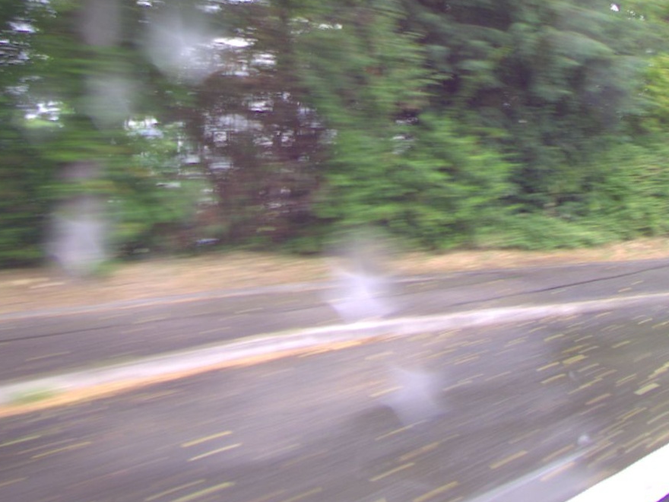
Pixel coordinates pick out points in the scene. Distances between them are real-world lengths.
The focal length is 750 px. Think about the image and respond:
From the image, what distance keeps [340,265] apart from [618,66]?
4760mm

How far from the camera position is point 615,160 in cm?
1217

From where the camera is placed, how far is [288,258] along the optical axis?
8.77 m

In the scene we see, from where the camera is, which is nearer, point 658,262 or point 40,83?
point 40,83

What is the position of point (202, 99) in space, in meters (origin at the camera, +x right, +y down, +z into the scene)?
(-1.92, -2.12, 10.71)

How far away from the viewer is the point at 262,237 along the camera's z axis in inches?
367

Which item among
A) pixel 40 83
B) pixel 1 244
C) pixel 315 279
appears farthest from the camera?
pixel 315 279

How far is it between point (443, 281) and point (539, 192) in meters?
3.68

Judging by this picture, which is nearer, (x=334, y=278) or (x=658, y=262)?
(x=334, y=278)

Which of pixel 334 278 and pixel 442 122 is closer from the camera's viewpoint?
pixel 334 278

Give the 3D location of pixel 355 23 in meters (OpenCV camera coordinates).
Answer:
(0.29, -3.04, 10.32)

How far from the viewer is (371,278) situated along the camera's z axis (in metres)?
8.31

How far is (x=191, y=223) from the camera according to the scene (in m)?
9.89

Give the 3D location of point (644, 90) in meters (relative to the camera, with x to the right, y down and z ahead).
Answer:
(5.03, -2.55, 12.59)

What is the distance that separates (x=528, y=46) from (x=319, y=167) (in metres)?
3.14

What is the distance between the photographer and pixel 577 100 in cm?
1179

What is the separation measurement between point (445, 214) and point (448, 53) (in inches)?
86.7

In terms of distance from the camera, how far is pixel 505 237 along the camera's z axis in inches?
421

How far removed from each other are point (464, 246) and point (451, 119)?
167 cm

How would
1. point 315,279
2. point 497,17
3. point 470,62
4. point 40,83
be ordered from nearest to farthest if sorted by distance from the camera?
point 40,83, point 315,279, point 470,62, point 497,17

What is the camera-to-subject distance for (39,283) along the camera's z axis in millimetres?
6570

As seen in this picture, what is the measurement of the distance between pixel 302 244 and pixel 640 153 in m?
6.36

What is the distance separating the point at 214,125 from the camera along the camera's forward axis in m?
8.76
